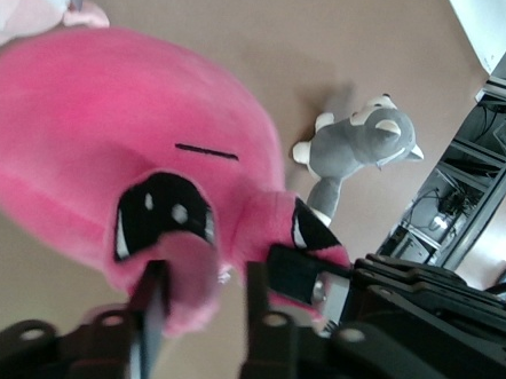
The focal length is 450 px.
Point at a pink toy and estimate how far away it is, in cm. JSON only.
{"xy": [124, 148], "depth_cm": 22.2}
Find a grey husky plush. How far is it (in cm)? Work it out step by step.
Position in the image: (376, 136)
Edge pixels: (314, 176), (404, 113)
Apparent size = sqrt((404 - 314)^2 + (176 - 113)^2) = 110 px
Actual size: about 18.9 cm
Depth = focal length * actual size / apparent size = 450 * 18.9 / 110 = 77.3 cm
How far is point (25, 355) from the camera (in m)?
0.103
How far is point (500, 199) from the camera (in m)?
1.539
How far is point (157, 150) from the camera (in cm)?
22.6
